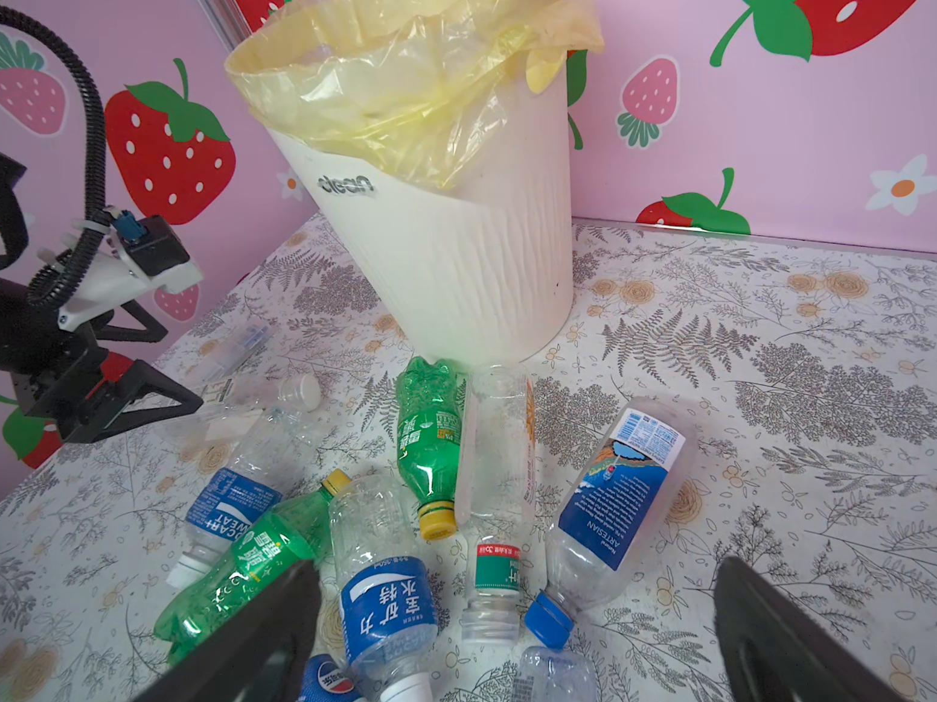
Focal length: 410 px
If a wipe transition reveals the image starting from the left edge, is the gripper revealed after or before the green bottle seen at (429, 383)?
after
If the camera image were accidentally flipped horizontally once, which side of the gripper would the blue-labelled bottle seen at (381, 571) be on, left or right?
right
If the picture loses rows of pixels from its top, does the white cap seen at (405, 699) outlast the green bottle seen at (429, 383)?
yes
